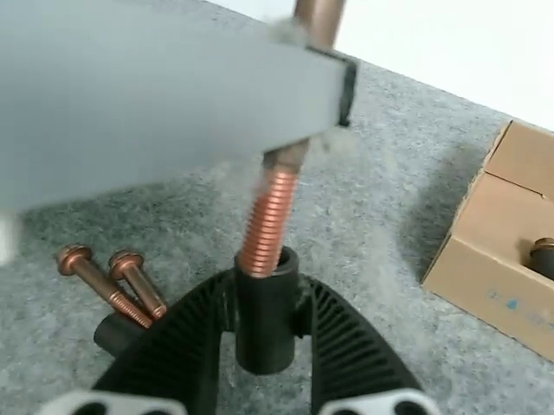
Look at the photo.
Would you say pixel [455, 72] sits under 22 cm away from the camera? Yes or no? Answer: no
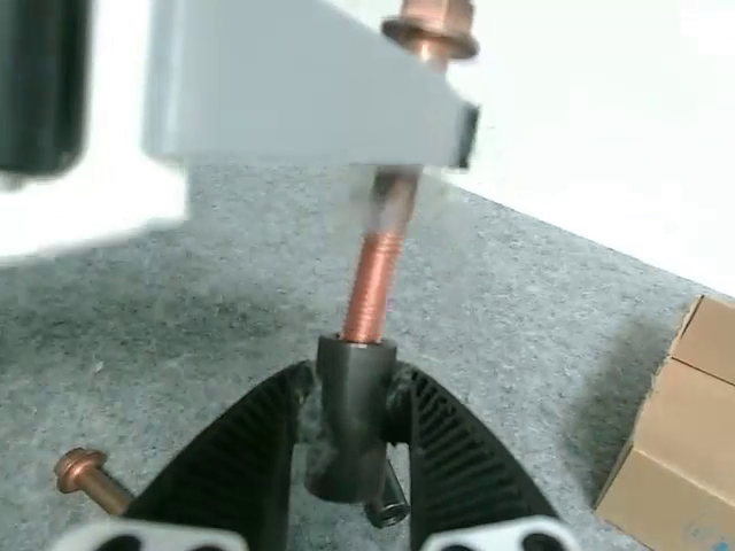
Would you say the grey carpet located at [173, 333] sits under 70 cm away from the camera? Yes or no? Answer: yes
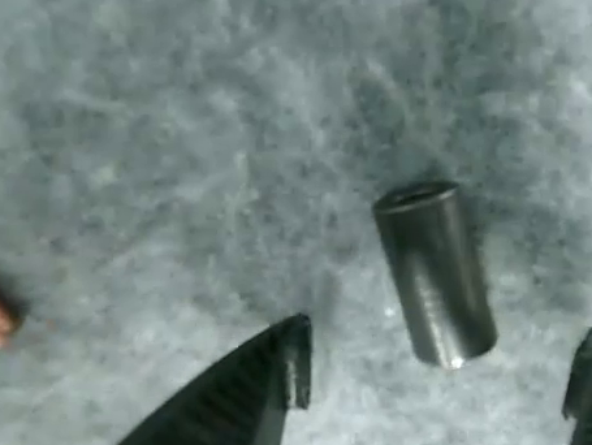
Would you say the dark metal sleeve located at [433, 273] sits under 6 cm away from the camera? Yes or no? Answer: no
